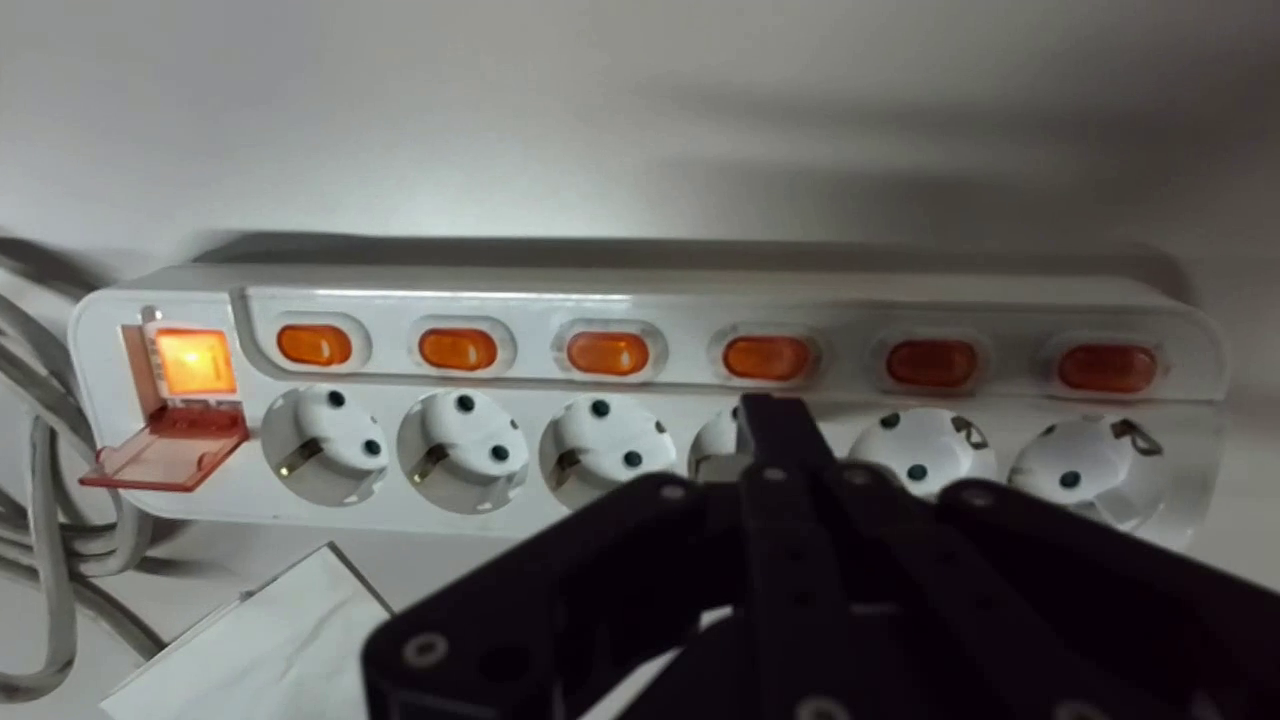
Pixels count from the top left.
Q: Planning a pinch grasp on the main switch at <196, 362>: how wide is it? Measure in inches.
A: About 0.8in.
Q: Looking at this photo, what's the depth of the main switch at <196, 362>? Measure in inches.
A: About 8.4in.
